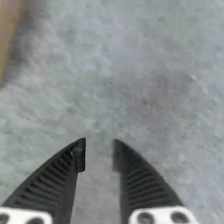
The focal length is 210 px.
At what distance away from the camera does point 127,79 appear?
0.205 m

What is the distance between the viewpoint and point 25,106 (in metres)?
0.190

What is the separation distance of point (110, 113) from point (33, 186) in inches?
4.87

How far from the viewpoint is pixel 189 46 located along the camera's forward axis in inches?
8.40

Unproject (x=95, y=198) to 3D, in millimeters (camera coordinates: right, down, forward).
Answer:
(-16, 86, 208)

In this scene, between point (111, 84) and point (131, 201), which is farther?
point (111, 84)

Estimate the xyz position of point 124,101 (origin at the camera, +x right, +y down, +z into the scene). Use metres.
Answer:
(0.012, -0.010, 0.206)

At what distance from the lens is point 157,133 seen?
21.6 centimetres

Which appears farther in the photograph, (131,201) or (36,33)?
(36,33)

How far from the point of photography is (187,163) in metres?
0.225

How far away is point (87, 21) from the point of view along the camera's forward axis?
195 millimetres

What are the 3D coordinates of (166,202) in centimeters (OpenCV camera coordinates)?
(2.2, 3.6, 8.5)

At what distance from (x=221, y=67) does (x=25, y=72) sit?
194 millimetres

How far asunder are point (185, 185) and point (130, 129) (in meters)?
0.087

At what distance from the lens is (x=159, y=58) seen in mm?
209

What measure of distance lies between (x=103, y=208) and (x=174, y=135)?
0.338 ft

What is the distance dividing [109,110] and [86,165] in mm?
58

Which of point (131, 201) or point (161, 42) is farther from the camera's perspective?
point (161, 42)

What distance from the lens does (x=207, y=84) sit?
0.221 metres

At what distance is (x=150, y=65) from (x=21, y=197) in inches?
6.54

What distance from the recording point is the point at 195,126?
0.223 m
